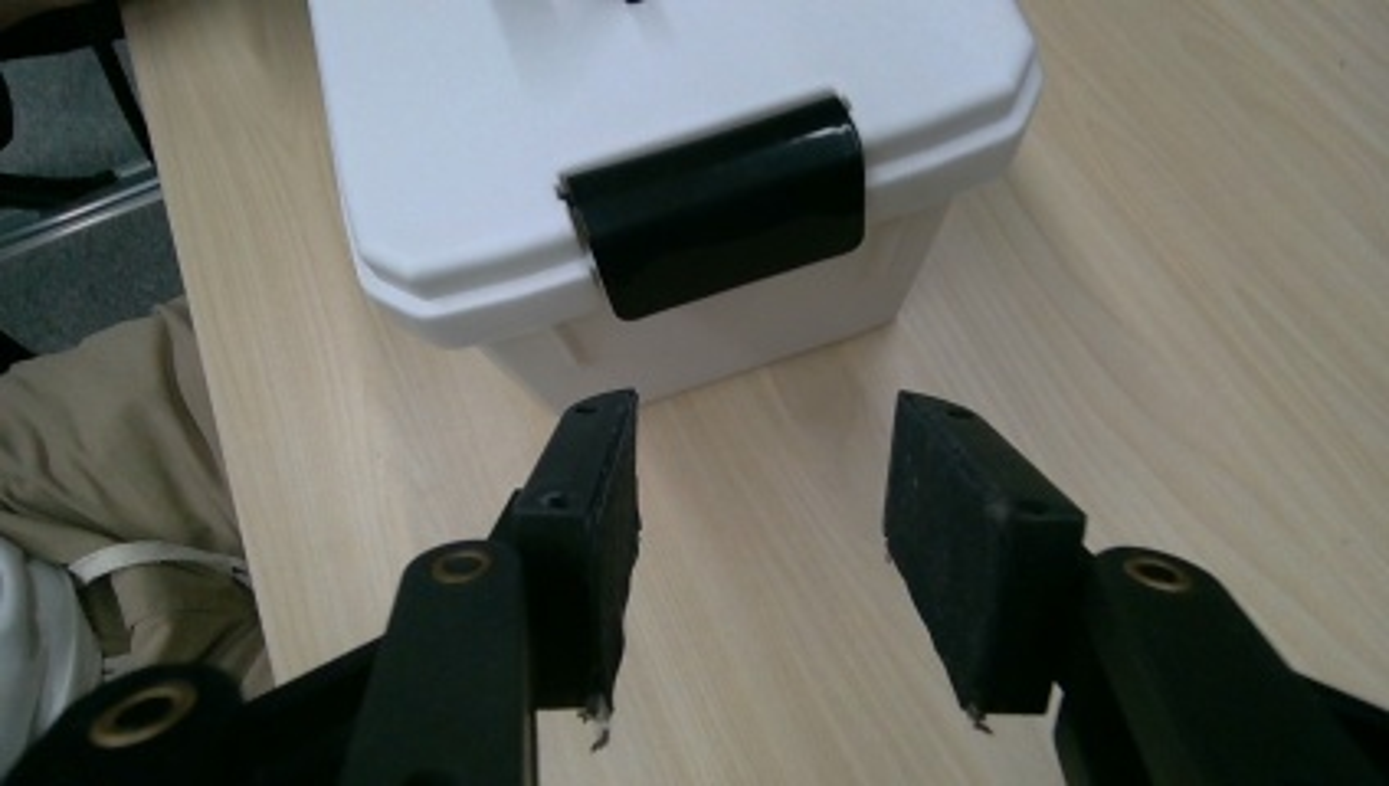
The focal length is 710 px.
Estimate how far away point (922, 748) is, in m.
0.25
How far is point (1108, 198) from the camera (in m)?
0.32
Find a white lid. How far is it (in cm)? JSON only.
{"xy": [489, 93], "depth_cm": 17.7}
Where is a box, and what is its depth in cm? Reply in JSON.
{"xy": [653, 178], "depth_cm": 16.3}
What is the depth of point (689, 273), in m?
0.17
